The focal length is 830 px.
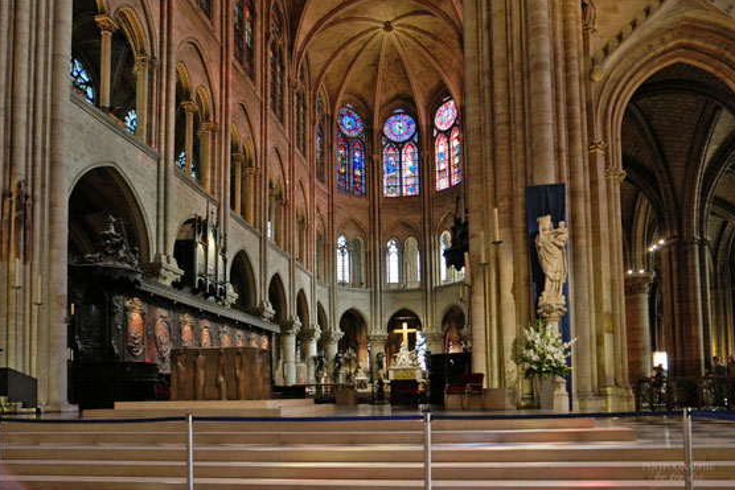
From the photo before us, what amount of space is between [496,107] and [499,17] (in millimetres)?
1874

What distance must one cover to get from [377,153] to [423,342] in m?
10.8

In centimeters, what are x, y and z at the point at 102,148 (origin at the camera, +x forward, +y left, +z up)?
(1844, 592, 216)

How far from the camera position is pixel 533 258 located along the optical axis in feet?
45.8

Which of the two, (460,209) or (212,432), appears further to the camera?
(460,209)

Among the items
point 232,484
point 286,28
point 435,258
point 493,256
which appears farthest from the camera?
point 435,258

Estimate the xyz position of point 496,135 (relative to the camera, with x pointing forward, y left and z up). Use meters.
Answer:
(16.90, -2.63, 2.24)

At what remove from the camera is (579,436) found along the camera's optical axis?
924 centimetres

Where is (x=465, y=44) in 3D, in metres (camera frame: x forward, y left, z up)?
(18.51, -2.20, 4.50)

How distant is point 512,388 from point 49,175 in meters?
9.35

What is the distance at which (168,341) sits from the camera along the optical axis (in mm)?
20795

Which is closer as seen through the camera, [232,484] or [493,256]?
[232,484]

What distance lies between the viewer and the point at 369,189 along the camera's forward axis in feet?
151

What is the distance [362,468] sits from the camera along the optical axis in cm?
820

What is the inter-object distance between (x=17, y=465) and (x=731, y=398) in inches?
581

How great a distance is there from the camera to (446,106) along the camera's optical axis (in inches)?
1785

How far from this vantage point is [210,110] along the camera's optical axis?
26.1 metres

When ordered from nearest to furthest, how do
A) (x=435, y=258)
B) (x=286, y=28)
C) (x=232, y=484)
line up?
1. (x=232, y=484)
2. (x=286, y=28)
3. (x=435, y=258)

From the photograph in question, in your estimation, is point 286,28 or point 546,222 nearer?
point 546,222

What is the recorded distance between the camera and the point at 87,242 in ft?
86.7

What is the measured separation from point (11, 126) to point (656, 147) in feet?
58.9

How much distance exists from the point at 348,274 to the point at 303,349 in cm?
740

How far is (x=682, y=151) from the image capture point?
80.9ft
